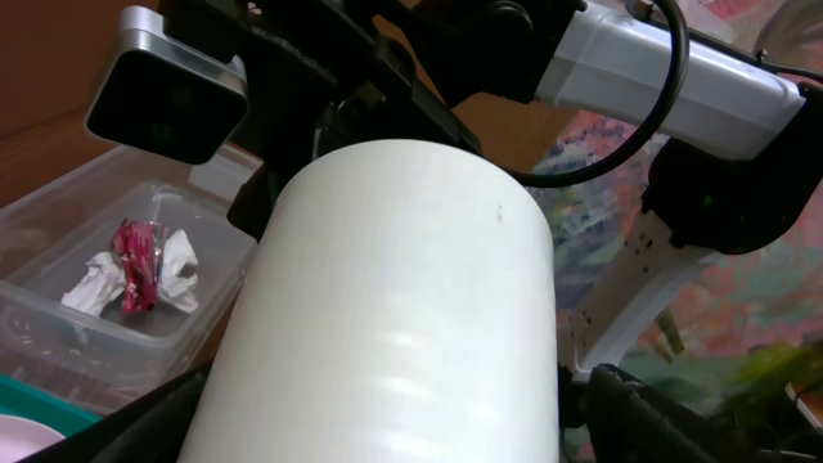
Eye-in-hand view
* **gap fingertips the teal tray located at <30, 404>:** 0.41 m
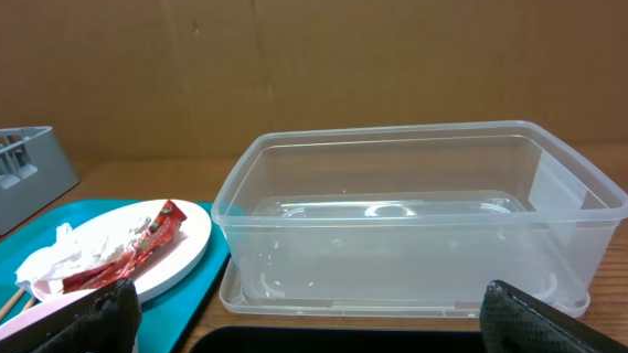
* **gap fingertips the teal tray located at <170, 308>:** 0.29 m
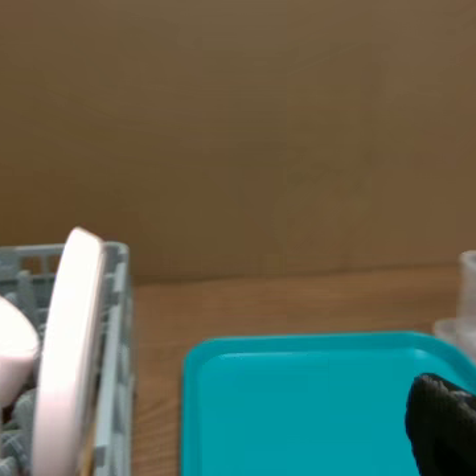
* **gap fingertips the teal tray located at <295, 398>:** 0.36 m
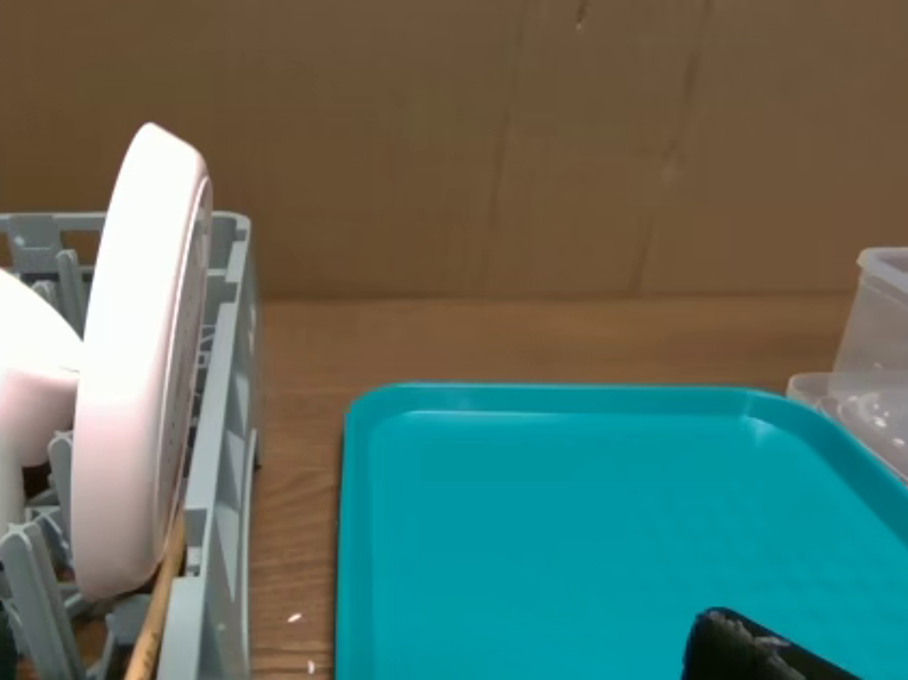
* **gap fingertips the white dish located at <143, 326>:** 0.12 m
